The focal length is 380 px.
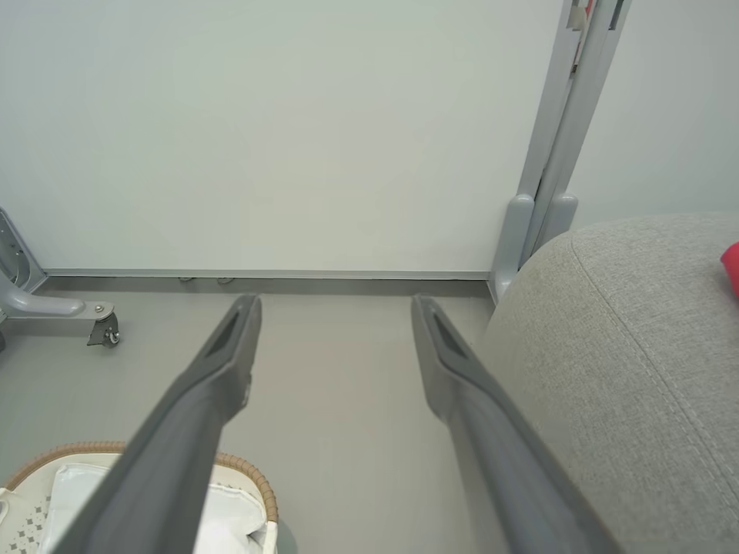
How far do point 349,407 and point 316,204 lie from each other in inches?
13.30

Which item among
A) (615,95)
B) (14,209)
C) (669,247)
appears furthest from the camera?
(14,209)

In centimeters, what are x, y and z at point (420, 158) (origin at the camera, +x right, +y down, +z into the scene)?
(7.8, -18.3, 59.7)

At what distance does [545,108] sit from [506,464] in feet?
1.98

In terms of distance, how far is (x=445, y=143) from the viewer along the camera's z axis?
1.917 feet

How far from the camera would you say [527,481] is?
0.06 meters

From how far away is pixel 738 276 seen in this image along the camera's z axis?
0.873 feet

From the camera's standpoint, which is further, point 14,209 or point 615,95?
point 14,209

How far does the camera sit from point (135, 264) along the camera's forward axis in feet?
2.34

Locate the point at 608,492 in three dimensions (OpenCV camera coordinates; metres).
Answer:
(0.146, 0.132, 0.245)

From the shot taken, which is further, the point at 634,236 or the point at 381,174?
the point at 381,174

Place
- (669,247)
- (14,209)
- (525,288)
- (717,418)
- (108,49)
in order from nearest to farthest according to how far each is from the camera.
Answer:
(717,418) → (669,247) → (525,288) → (108,49) → (14,209)

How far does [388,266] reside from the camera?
724mm

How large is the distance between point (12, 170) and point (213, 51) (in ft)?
1.47

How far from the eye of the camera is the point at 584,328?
1.013 feet

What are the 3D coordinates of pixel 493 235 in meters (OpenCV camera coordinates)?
(0.212, -0.071, 0.685)

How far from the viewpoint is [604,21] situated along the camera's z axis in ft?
1.62

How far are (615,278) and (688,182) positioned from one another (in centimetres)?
45.5

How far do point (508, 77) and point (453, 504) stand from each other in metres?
0.56

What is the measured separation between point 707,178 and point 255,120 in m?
0.70

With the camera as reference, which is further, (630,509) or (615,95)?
(615,95)

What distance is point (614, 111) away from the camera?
1.843 feet

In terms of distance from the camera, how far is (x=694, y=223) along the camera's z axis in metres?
0.35
